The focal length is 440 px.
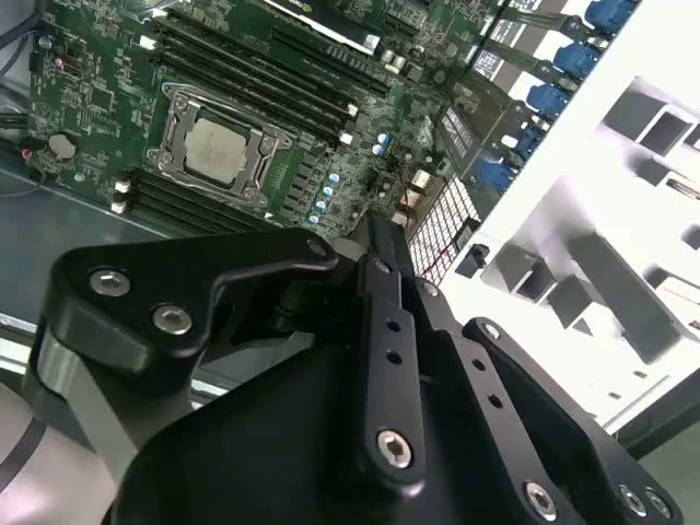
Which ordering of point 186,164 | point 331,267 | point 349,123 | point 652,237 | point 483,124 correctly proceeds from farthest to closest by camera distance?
point 652,237 > point 186,164 > point 349,123 > point 483,124 > point 331,267

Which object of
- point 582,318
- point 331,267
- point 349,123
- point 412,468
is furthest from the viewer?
point 582,318

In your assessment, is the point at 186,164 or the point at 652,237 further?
the point at 652,237

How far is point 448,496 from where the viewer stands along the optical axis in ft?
0.22

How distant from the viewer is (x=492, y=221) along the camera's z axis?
200 millimetres

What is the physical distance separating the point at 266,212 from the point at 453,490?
323 millimetres

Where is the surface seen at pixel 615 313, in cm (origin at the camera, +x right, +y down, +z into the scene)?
(20.4, 4.1, 32.8)

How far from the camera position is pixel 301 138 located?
1.099 ft

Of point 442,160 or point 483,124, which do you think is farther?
point 442,160

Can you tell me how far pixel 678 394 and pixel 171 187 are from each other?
198.7 cm

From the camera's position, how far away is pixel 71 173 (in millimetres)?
357

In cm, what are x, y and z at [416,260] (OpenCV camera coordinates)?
(4.8, 0.1, 30.7)

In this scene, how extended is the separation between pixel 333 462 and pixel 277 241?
0.193 ft

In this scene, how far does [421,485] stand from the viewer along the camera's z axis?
63 mm

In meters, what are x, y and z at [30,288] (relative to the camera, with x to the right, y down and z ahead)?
(-0.298, 0.027, 0.401)

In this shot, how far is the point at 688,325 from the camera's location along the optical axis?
44.6cm

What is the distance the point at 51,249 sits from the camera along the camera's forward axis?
381 millimetres

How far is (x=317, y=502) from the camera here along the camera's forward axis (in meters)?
0.06

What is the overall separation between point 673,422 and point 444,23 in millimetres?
2057

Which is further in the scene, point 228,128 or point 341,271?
point 228,128

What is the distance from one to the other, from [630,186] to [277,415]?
0.39 m

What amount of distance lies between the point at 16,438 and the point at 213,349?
16.37 inches

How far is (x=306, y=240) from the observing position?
0.12 metres
